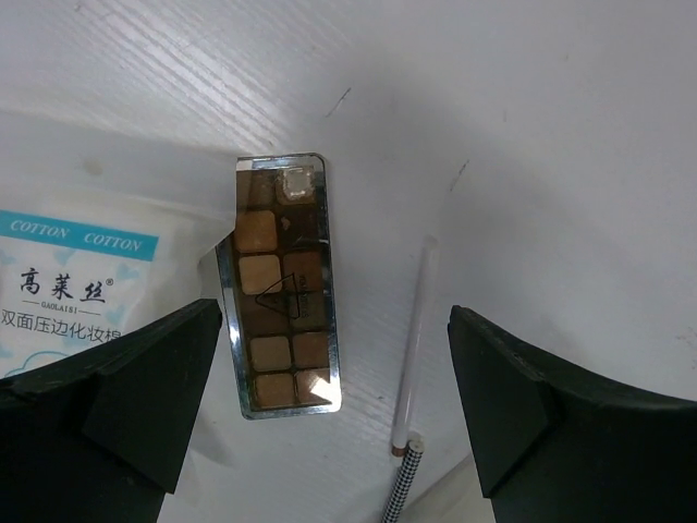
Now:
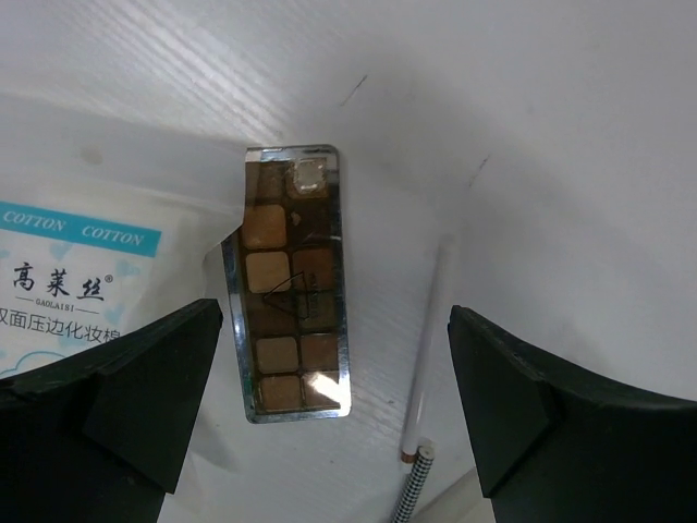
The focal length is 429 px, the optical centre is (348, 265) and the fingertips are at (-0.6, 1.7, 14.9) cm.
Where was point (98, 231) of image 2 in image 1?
[99, 238]
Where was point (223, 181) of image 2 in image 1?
[216, 189]
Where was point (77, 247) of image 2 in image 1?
[80, 253]
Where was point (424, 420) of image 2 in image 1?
[412, 414]
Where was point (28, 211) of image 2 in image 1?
[34, 220]
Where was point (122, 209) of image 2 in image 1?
[121, 217]
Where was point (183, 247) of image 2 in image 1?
[179, 252]
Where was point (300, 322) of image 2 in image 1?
[291, 321]
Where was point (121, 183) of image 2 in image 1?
[120, 192]
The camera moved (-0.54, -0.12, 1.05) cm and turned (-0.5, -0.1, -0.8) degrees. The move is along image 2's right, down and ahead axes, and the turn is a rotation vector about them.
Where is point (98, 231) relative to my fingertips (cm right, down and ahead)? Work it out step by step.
Same point in image 1: (99, 238)
Lens distortion: small
With the camera's turn undone = (99, 238) rotated by (0.5, 0.1, 0.8) degrees = (100, 231)
Disparity in x = 100 − 98 = 2 px, too small to triangulate
Estimated depth ≈ 15.3 cm
Right of the camera = (x − centre x) × depth / focal length = (98 − 348) × 15.3 / 429 = -8.9 cm
Down from the camera = (y − centre y) × depth / focal length = (231 − 265) × 15.3 / 429 = -1.2 cm
Offset = (right, down, depth) − fingertips = (-8.9, -1.2, 15.3) − (-0.6, 1.7, 14.9) = (-8.3, -2.9, 0.4) cm
Between the fingers? no
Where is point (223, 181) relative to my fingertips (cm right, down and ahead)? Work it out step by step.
Same point in image 1: (216, 189)
Lens distortion: small
With the camera's turn undone = (216, 189) rotated by (0.5, 0.1, 0.8) degrees = (218, 183)
Disparity in x = 218 − 223 = -5 px, too small to triangulate
Estimated depth ≈ 17.7 cm
Right of the camera = (x − centre x) × depth / focal length = (223 − 348) × 17.7 / 429 = -5.2 cm
Down from the camera = (y − centre y) × depth / focal length = (181 − 265) × 17.7 / 429 = -3.5 cm
Offset = (right, down, depth) − fingertips = (-5.2, -3.5, 17.7) − (-0.6, 1.7, 14.9) = (-4.6, -5.2, 2.8) cm
Between the fingers? no
